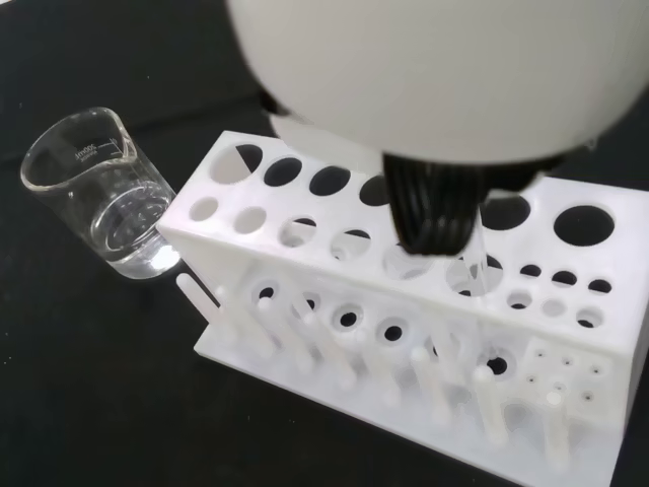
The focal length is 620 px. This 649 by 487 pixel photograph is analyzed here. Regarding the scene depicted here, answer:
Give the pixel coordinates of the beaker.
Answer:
(101, 194)

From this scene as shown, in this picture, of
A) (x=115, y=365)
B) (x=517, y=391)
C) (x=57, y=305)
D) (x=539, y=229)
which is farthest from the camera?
(x=57, y=305)

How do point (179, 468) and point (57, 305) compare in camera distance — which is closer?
point (179, 468)

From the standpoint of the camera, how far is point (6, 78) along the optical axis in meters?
0.672

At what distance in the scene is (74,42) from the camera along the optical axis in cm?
67.4

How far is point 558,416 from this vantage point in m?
0.234

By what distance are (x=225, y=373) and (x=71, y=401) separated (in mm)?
103

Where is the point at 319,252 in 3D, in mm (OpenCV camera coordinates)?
(-3, 3, 276)

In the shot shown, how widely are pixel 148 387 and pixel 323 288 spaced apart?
12.1 cm

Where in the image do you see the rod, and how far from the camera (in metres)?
(476, 265), 0.258 metres

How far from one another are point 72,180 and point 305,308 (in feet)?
0.499

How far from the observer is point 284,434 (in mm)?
329

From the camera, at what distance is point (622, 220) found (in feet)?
0.787

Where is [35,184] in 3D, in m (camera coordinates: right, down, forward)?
(-0.175, -0.036, 0.376)

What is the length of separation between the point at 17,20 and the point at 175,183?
43.6 cm

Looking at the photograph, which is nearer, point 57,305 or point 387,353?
point 387,353

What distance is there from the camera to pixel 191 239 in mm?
318

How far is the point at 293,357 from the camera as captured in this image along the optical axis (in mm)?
346

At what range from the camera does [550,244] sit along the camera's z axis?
0.798 feet
